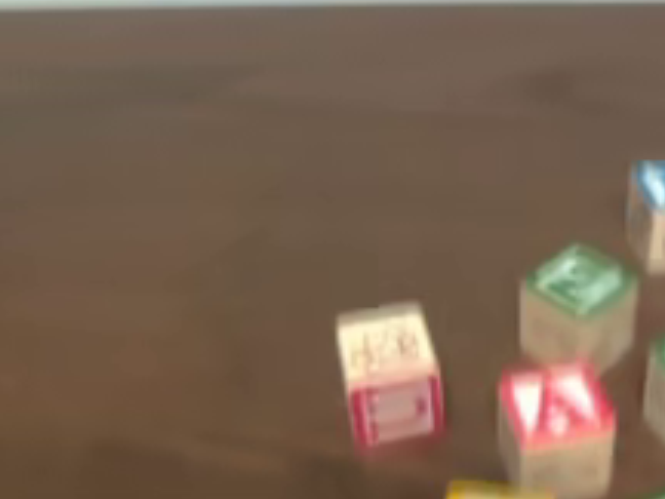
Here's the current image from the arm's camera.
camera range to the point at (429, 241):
0.416 meters.
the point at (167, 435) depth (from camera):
0.348 meters.
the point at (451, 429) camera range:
0.333 meters.
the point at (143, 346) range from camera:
0.385 meters.
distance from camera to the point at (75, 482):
0.336 meters.
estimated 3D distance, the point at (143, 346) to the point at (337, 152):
0.146 meters.
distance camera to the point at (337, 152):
0.479 meters.
